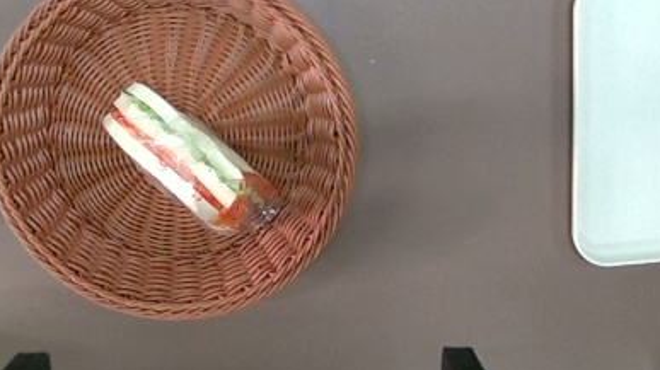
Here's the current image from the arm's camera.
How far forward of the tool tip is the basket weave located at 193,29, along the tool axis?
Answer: 15.9 inches along the approach axis.
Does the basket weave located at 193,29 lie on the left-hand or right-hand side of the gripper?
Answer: I'd say left.
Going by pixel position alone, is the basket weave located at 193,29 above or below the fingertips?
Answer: In the shot, the basket weave located at 193,29 is above the fingertips.
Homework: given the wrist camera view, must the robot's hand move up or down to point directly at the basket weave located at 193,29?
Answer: Go up.
